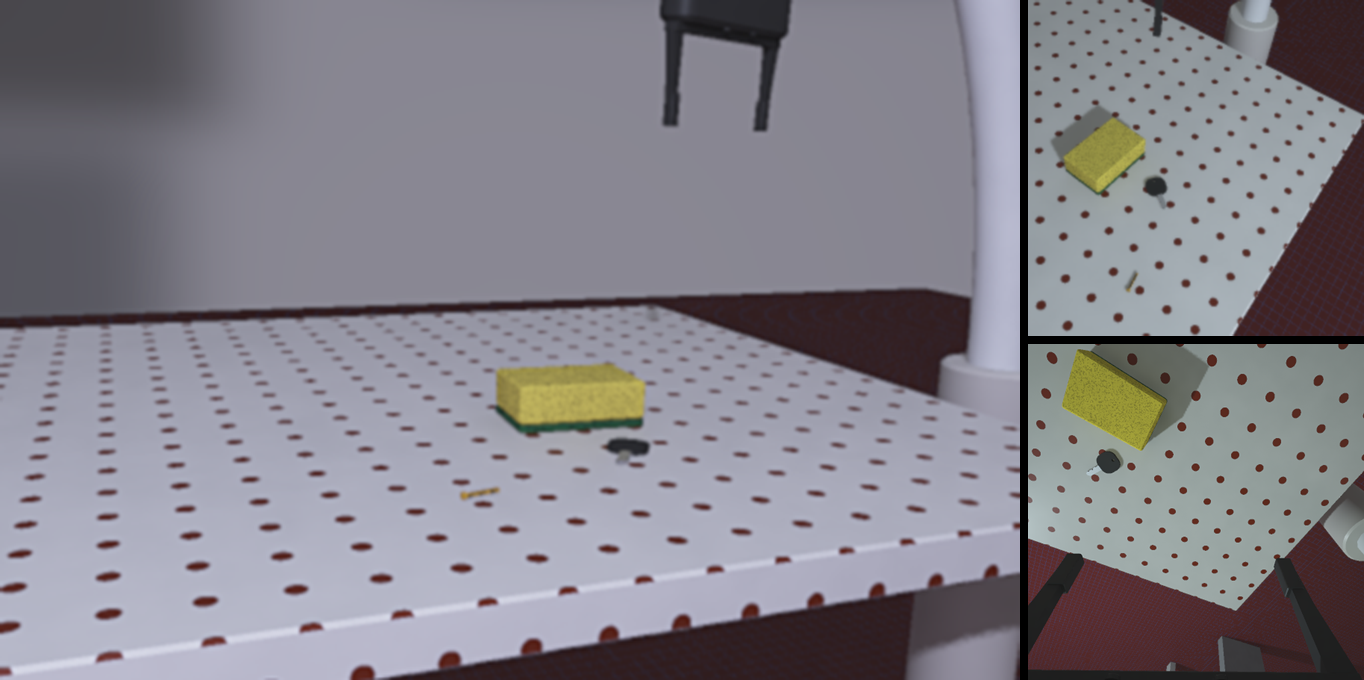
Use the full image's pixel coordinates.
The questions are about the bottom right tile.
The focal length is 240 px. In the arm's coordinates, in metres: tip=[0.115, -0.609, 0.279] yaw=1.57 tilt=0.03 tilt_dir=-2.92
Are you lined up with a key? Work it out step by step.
Key: at (1105, 463)
Going straight down, the gripper lands at: (1190, 452)
Error right in the image ≈ -0.112 m
Error up in the image ≈ -0.018 m
Image right, in the arm's axes = (cos(yaw), sin(yaw)) = (cos(1.57), sin(1.57)) = (0.001, 1.000)
Image up, in the arm's axes = (-sin(yaw), cos(yaw)) = (-1.000, 0.001)
Move = error right × image right + error up × image up = -0.112 × (0.001, 1.000) + (-0.018) × (-1.000, 0.001) = (0.018, -0.112) m
Target = tip + move = (0.115, -0.609) + (0.018, -0.112) = (0.133, -0.721) m
Distance to move = √(0.018² + (-0.112)²) = 0.113 m
Lined up (within 0.02 m)? 0.113 ≥ 0.02, so no
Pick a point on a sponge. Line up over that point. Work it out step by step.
Sponge: at (1112, 399)
Going straight down, the gripper lands at: (1190, 452)
Error right in the image ≈ -0.082 m
Error up in the image ≈ 0.063 m
Image right, in the arm's axes = (cos(yaw), sin(yaw)) = (cos(1.57), sin(1.57)) = (0.001, 1.000)
Image up, in the arm's axes = (-sin(yaw), cos(yaw)) = (-1.000, 0.001)
Move = error right × image right + error up × image up = -0.082 × (0.001, 1.000) + 0.063 × (-1.000, 0.001) = (-0.063, -0.082) m
Target = tip + move = (0.115, -0.609) + (-0.063, -0.082) = (0.052, -0.691) m
Distance to move = √((-0.063)² + (-0.082)²) = 0.103 m
Lined up already (within 0.02 m)? 0.103 ≥ 0.02, so no
